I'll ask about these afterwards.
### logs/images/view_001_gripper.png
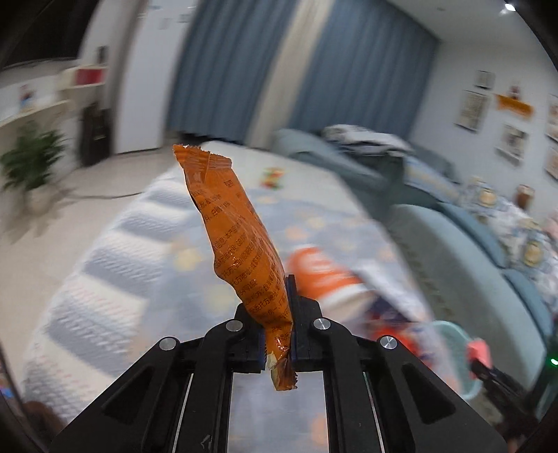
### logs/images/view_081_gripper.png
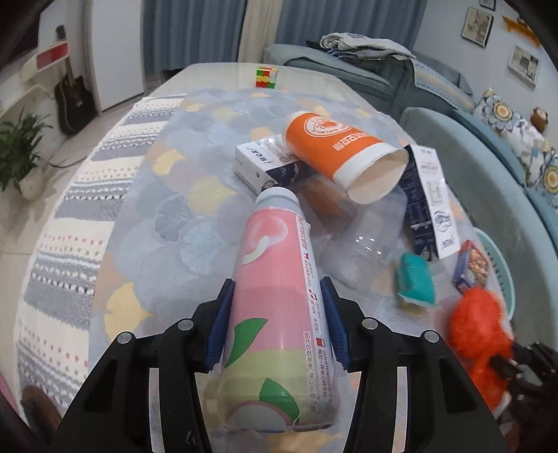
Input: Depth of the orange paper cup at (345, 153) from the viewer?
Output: The depth is 0.5 feet.
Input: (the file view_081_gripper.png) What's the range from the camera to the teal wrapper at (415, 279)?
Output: Somewhere near 0.5 feet.
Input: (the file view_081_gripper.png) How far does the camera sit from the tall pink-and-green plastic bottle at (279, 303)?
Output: Roughly 0.3 feet from the viewpoint.
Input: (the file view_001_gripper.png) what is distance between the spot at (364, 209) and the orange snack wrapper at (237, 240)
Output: Approximately 4.9 feet.
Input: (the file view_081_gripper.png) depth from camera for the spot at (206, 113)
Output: Its depth is about 1.1 feet.
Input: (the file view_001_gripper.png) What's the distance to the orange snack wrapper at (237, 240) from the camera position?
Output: It's roughly 0.2 feet from the lens.
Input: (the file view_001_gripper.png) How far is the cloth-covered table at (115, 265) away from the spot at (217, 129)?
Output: About 6.7 feet.
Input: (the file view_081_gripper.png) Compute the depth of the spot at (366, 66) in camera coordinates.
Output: Estimated at 3.4 feet.
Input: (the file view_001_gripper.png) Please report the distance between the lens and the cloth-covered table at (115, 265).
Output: Depth: 0.9 feet.
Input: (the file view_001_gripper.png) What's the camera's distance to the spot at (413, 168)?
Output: 3.6 feet from the camera.
